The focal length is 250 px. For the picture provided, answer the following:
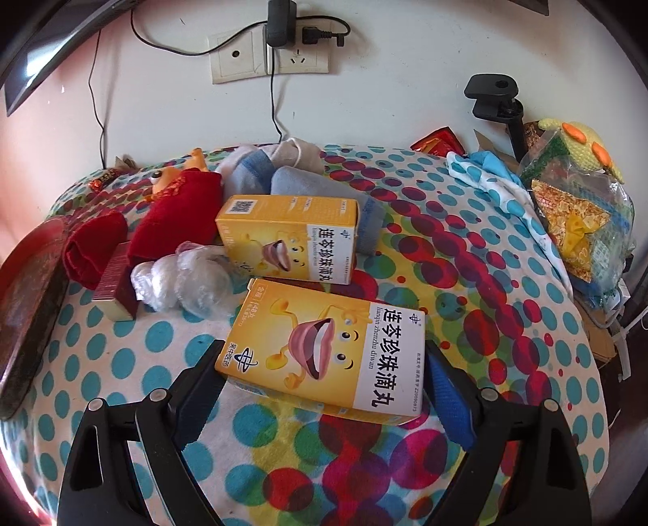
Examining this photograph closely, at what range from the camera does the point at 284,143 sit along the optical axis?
0.220m

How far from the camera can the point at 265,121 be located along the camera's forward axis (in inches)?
12.30

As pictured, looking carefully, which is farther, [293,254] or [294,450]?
[293,254]

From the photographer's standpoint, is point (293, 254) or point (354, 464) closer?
point (354, 464)

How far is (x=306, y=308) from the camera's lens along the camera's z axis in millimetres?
109

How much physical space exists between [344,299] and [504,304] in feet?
0.449

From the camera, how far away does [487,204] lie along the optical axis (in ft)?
0.812

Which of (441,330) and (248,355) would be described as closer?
(248,355)

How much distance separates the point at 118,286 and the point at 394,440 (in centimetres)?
19.7

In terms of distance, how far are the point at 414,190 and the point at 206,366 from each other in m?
0.258

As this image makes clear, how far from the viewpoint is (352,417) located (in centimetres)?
9.4

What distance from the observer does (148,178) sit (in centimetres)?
30.2

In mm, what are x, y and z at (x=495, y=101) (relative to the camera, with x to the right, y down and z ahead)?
(229, -230, 209)

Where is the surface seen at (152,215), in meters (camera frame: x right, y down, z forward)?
(-0.127, -0.044, 0.150)

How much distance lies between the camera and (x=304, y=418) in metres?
0.112

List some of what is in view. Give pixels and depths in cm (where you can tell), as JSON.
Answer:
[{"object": "dark red little box", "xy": [118, 289], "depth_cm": 13.0}, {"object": "bagged yellow knitted toy", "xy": [574, 189]}, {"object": "grey-blue sock", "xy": [324, 189], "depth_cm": 18.7}, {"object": "rolled red sock", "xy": [94, 254]}]

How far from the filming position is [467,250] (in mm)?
192

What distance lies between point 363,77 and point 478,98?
159 mm
